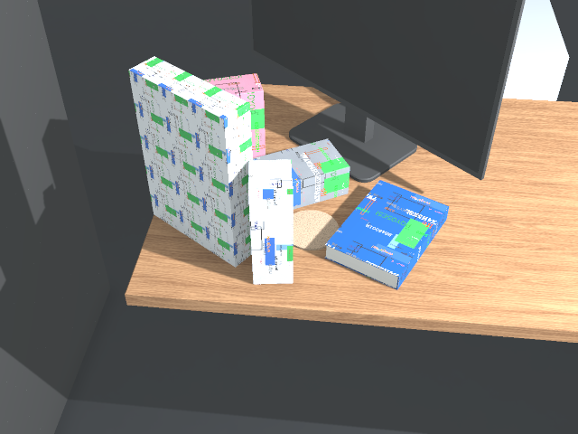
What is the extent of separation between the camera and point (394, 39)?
122.0 cm

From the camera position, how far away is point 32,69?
153.6cm

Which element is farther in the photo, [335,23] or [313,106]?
[313,106]

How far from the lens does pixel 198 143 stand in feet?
3.497

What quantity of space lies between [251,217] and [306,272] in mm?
172

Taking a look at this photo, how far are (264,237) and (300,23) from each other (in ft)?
1.631

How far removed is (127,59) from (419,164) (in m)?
2.076

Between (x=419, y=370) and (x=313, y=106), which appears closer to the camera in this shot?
(x=313, y=106)

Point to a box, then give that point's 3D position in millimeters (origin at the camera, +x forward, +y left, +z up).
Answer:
(195, 156), at (1091, 142, 91)

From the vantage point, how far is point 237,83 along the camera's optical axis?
1.293 m

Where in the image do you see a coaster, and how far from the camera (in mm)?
(312, 230), 1251 mm

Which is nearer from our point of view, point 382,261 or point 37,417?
point 382,261

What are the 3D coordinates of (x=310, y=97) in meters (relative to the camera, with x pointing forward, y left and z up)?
(1.564, -0.046, 0.260)

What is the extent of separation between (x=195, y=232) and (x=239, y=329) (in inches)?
34.44

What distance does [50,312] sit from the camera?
1724mm

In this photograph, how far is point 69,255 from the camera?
1822 millimetres

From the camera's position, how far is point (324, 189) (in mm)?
1295

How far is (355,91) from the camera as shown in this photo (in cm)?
135.7

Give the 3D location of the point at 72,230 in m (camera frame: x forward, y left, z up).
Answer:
(1.828, 0.549, -0.033)
